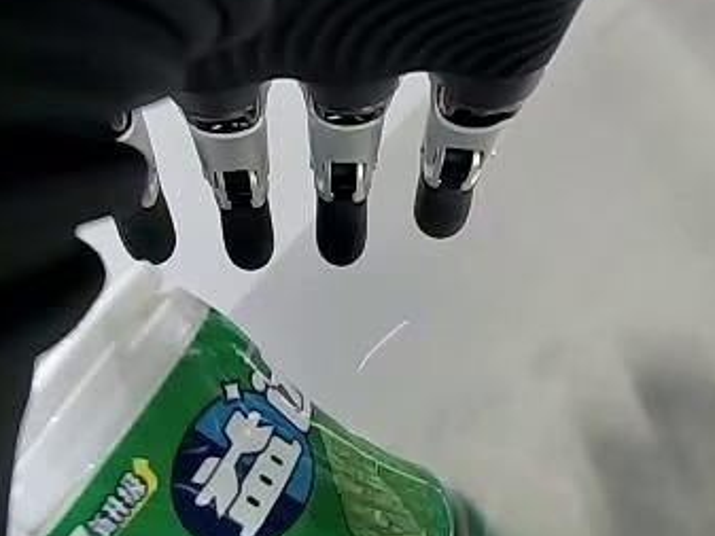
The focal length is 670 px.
Of the point at (100, 130) and the point at (242, 513), which sits deeper in the scene?
=> the point at (242, 513)
What's the camera's distance to the point at (694, 39)?
=> 28.1cm
Estimate the camera's range to the point at (671, 30).
=> 29.2cm
how far is the point at (100, 130) from the point at (544, 49) in real life
=> 5.3cm
Relative to the camera, is the point at (155, 481) nearer than the point at (166, 45)? Write 1 for yes and 0 for no.
=> 0
At what distance from the camera does the point at (544, 49) appear?
=> 8.3cm
